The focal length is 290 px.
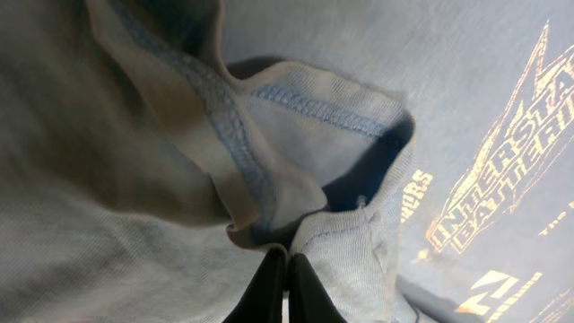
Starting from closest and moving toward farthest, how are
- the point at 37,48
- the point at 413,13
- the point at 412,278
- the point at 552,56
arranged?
the point at 37,48 → the point at 413,13 → the point at 552,56 → the point at 412,278

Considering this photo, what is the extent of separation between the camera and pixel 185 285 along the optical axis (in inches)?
4.27

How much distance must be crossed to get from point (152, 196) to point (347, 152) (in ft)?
0.213

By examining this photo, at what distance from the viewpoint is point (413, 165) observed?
0.113 metres

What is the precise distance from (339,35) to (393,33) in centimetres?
1.8

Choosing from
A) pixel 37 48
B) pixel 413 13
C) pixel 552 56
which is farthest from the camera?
pixel 552 56

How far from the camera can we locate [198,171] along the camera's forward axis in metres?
0.089

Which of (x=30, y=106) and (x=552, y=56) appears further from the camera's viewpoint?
(x=552, y=56)

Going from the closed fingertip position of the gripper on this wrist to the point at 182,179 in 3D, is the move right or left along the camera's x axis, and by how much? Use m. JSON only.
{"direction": "left", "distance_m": 0.031}

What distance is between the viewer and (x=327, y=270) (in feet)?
0.396

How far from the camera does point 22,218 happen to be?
0.078 m

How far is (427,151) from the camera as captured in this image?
11.2 centimetres

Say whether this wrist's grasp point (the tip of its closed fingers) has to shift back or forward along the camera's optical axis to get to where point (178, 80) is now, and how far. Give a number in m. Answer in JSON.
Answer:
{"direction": "back", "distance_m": 0.022}

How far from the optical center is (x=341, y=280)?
0.126 metres

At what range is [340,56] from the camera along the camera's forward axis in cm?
8.4

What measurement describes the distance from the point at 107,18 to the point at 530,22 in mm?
128

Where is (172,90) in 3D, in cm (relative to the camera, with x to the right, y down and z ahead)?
(-2.9, -1.8, 7.4)

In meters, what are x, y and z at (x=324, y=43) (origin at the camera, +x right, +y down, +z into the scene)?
(0.010, -0.033, 0.081)

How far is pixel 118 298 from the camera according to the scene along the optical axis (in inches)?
4.01

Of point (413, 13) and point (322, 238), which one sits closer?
point (413, 13)

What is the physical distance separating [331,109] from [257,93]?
24 millimetres

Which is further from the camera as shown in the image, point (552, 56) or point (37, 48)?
point (552, 56)

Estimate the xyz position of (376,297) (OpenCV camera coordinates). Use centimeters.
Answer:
(4.3, 6.6, 14.1)

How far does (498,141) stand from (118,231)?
0.484 ft

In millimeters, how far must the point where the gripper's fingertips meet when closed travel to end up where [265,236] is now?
14

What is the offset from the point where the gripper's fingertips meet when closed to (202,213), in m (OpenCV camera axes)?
(-0.027, -0.017, 0.000)

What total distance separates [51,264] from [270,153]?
0.074 m
